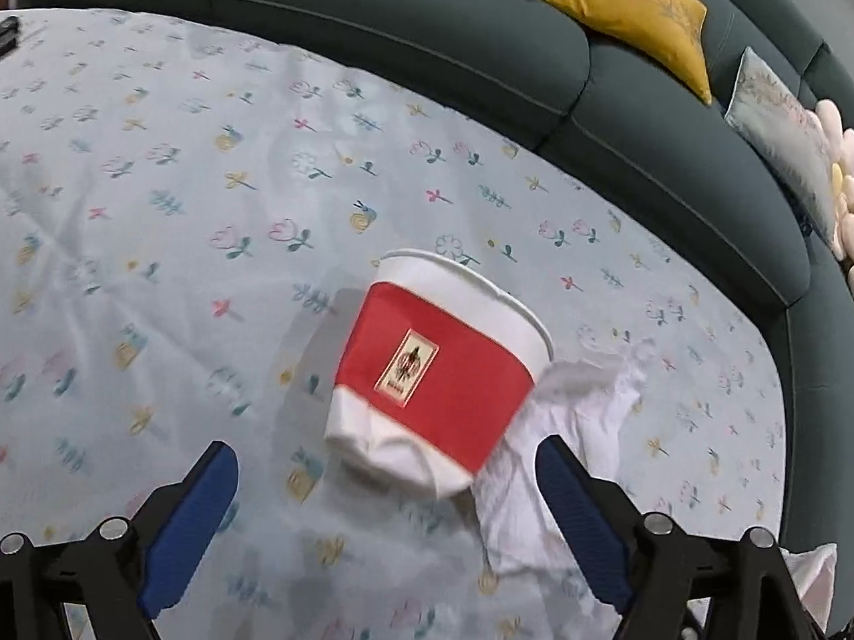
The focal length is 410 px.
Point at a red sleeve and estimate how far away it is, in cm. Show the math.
Location: (436, 374)
Edge pixels: (356, 322), (508, 423)
Span in pixels = sqrt((508 - 356)**2 + (423 - 322)**2) = 182 px
Actual span ~ 7.2 cm
Distance from the camera = focal length * actual span / span in pixels = 410 * 7.2 / 182 = 16.2 cm
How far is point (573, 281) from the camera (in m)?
0.237
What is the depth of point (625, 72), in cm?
53.7
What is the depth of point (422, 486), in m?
0.141
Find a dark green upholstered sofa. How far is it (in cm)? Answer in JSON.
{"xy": [416, 27], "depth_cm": 52.3}
